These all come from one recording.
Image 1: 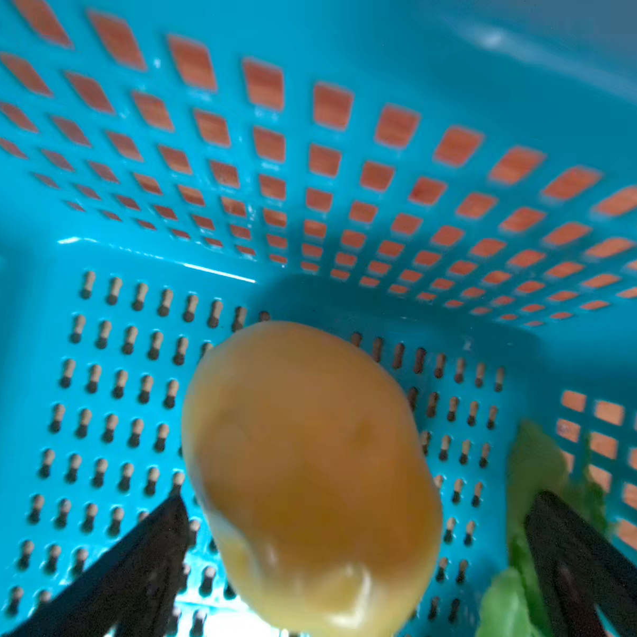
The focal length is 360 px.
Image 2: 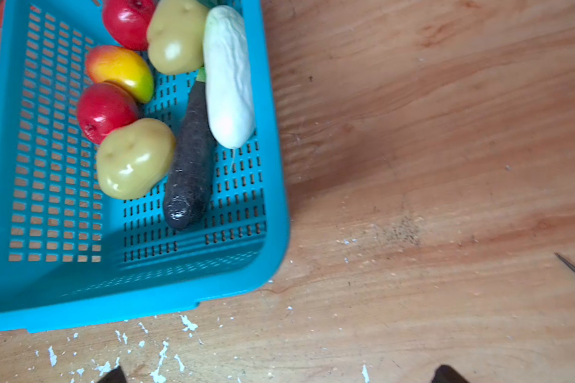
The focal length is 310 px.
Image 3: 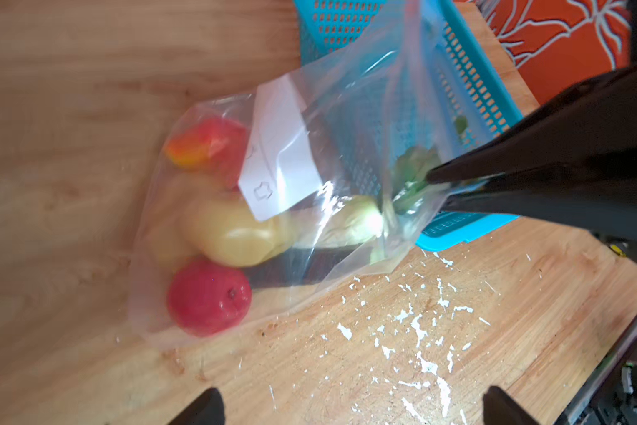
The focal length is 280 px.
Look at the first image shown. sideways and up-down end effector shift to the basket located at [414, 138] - right: 1.0 cm / up: 8.4 cm
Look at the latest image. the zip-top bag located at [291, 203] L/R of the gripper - left
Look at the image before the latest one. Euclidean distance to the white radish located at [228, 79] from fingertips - 24.0 cm
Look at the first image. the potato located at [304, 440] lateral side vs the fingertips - left
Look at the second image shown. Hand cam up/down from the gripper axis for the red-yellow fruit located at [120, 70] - up
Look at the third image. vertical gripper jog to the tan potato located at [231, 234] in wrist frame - up: 0.1 cm
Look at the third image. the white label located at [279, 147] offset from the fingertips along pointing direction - 12.4 cm
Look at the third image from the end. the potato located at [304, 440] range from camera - 9.2 cm
